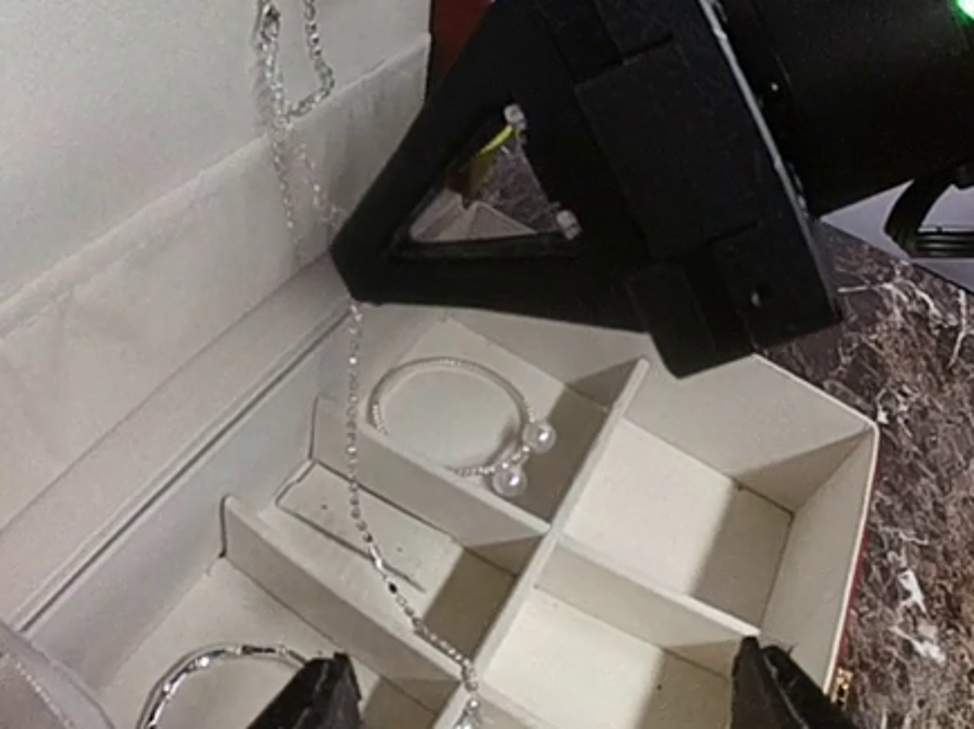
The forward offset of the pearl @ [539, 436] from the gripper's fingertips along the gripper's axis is 17 centimeters.
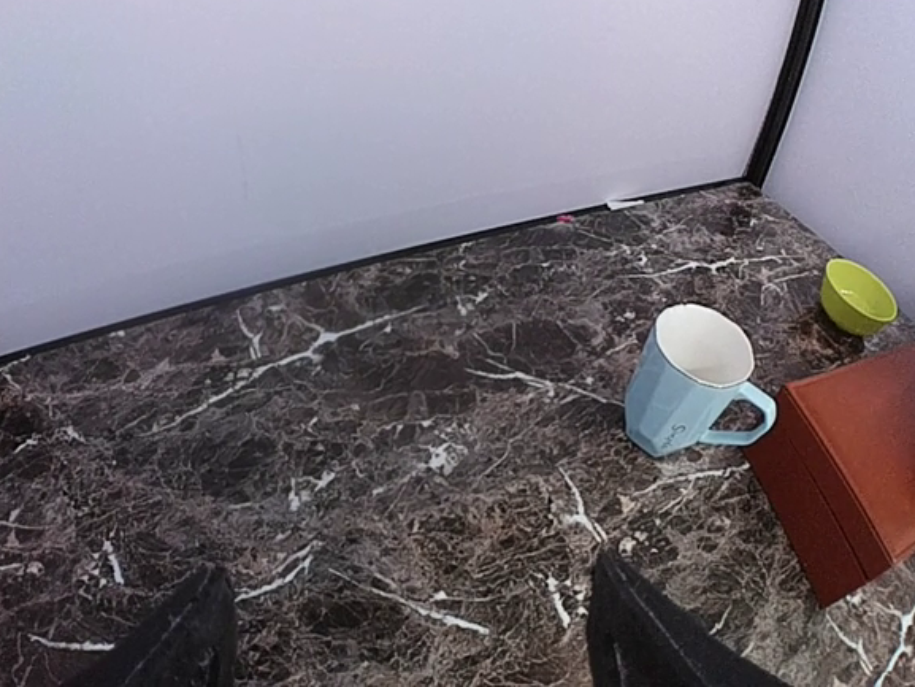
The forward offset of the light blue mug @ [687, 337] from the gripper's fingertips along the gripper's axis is 28 centimeters.
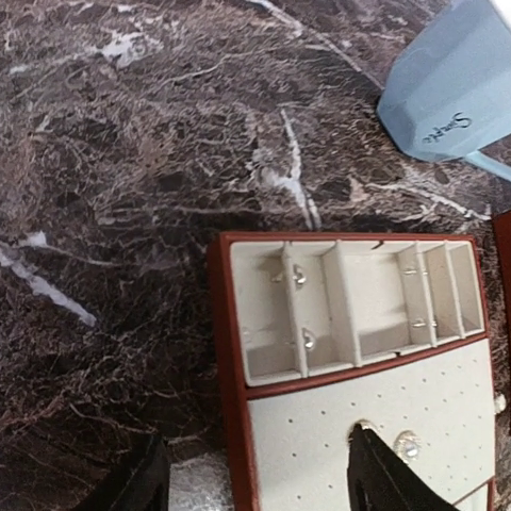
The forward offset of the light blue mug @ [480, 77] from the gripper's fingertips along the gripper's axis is 10 centimeters.
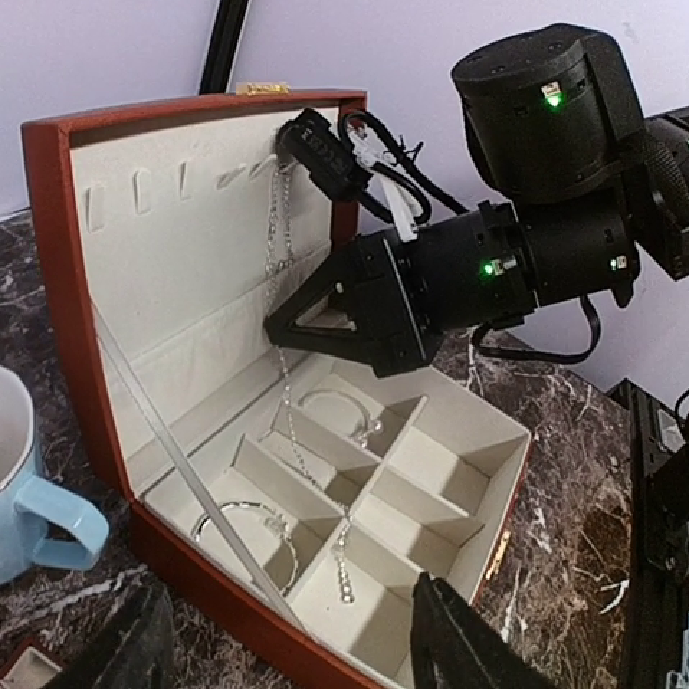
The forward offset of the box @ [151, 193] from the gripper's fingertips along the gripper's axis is 14 centimeters.
